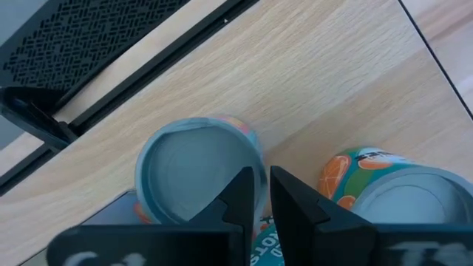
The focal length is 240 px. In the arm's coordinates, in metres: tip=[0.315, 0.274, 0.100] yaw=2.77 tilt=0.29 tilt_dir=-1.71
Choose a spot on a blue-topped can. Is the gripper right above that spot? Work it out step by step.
Blue-topped can: at (196, 174)
Spot straight below the gripper: (259, 156)
Gap right in the image ≈ -0.030 m
Gap up in the image ≈ 0.001 m
Image right, in the arm's axes = (cos(yaw), sin(yaw)) = (cos(2.77), sin(2.77)) = (-0.932, 0.363)
Image up, in the arm's axes = (-sin(yaw), cos(yaw)) = (-0.363, -0.932)
Move = gap right × image right + gap up × image up = -0.030 × (-0.932, 0.363) + 0.001 × (-0.363, -0.932) = (0.028, -0.012) m
Goal = tip + move = (0.315, 0.274) + (0.028, -0.012) = (0.343, 0.262) m
Distance to move = √(0.028² + (-0.012)²) = 0.030 m
Lined up (within 0.02 m)? 0.030 ≥ 0.02, so no
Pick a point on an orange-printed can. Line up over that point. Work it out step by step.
Orange-printed can: at (395, 188)
Spot straight below the gripper: (259, 156)
Gap right in the image ≈ 0.064 m
Gap up in the image ≈ -0.006 m
Image right, in the arm's axes = (cos(yaw), sin(yaw)) = (cos(2.77), sin(2.77)) = (-0.932, 0.363)
Image up, in the arm's axes = (-sin(yaw), cos(yaw)) = (-0.363, -0.932)
Move = gap right × image right + gap up × image up = 0.064 × (-0.932, 0.363) + (-0.006) × (-0.363, -0.932) = (-0.057, 0.029) m
Goal = tip + move = (0.315, 0.274) + (-0.057, 0.029) = (0.258, 0.303) m
Distance to move = √((-0.057)² + 0.029²) = 0.064 m
Lined up before moving (within 0.02 m)? 0.064 ≥ 0.02, so no
